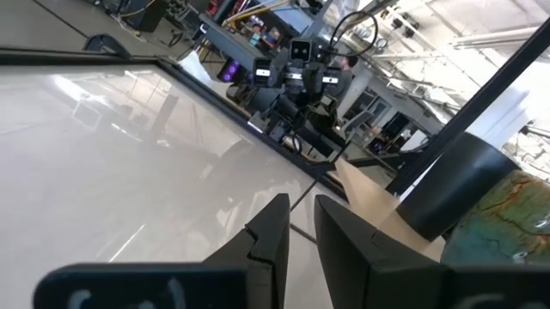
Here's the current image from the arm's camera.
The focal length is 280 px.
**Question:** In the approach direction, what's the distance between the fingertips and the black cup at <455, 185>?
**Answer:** About 211 millimetres along the axis.

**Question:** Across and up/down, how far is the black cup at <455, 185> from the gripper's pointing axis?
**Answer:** Aligning the claw with the black cup at <455, 185> in the end effector's frame takes 207 millimetres to the right and 93 millimetres down.

